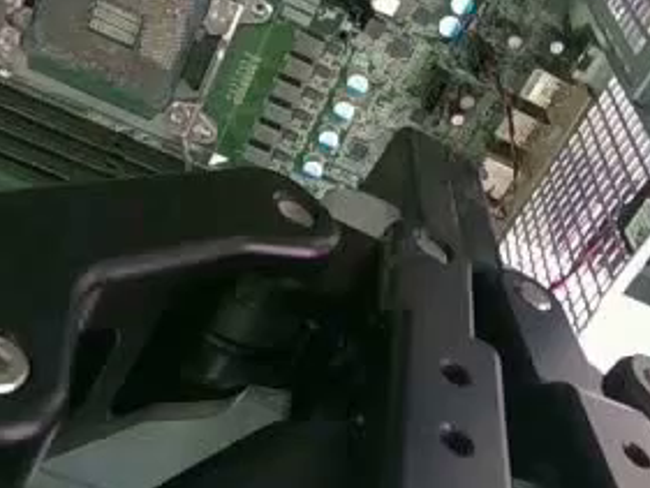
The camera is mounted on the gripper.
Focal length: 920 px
ok so pixel [468, 82] and pixel [153, 195], which one is further away from the camera in this shot pixel [468, 82]
Estimate the true distance between pixel [82, 218] and pixel [468, 82]. Report lengths in mm. Around 276 millimetres.
Tell me the distance from the viewpoint to pixel [338, 68]. Report lengths in mm. Somewhere near 352 millimetres.
What depth does the camera see pixel [82, 218] at (mm)? Looks like 92 millimetres.
How much farther away does pixel [607, 206] sit than pixel [433, 267] (mm)? 153 millimetres behind.
Give me the range from the camera to pixel [644, 246]. Report lengths in mm. Looks like 212 millimetres.
